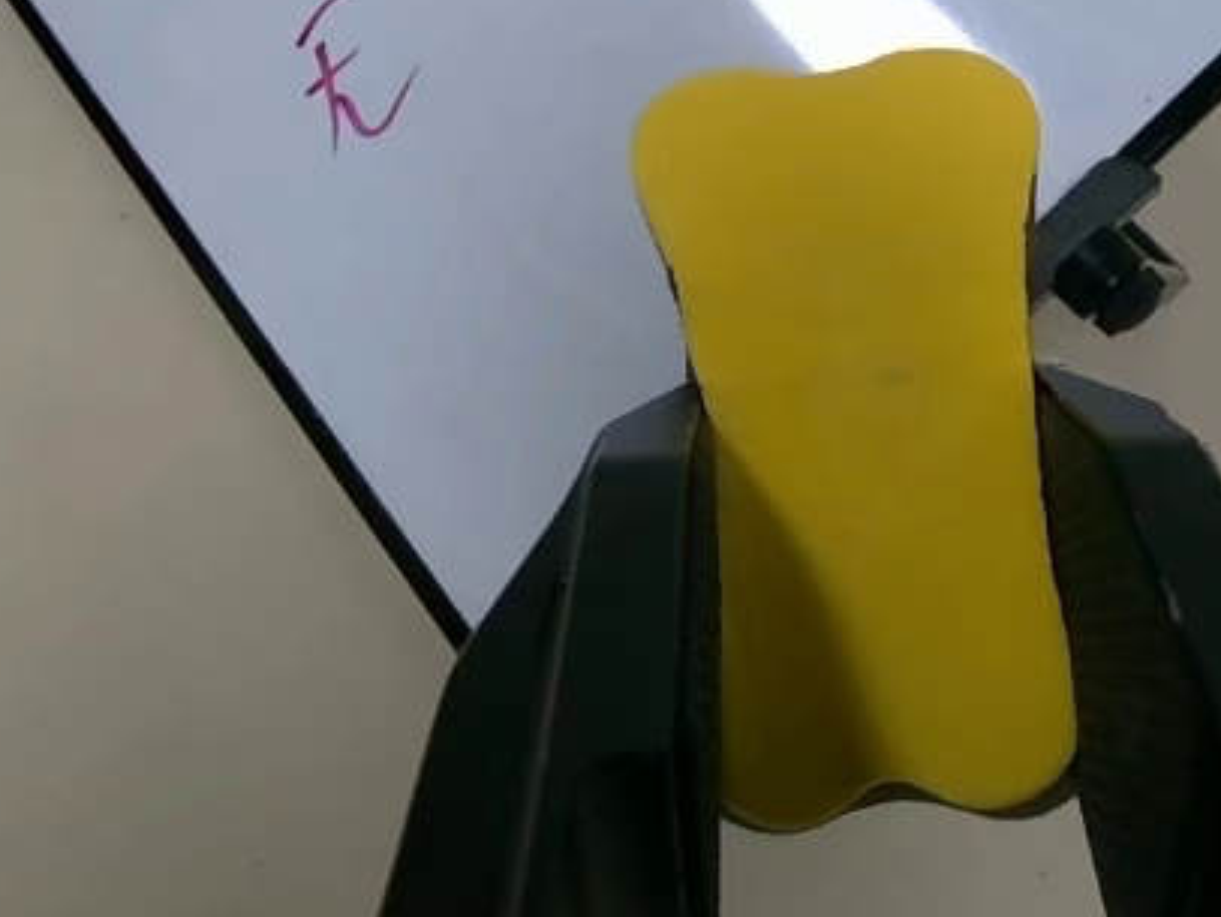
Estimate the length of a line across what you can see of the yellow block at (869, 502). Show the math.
Actual size: about 5.7 cm
Opposite edges: (829, 75), (895, 781)
Size in the image = sqrt((895 - 829)^2 + (781 - 75)^2) = 709 px
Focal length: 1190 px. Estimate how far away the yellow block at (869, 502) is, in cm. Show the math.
Depth = focal length * actual size / size in the image = 1190 * 5.7 / 709 = 9.6 cm
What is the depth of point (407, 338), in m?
0.223
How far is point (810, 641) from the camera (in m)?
0.090
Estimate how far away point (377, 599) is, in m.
0.217
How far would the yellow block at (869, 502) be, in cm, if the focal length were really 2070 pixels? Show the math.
Depth = focal length * actual size / size in the image = 2070 * 5.7 / 709 = 16.6 cm
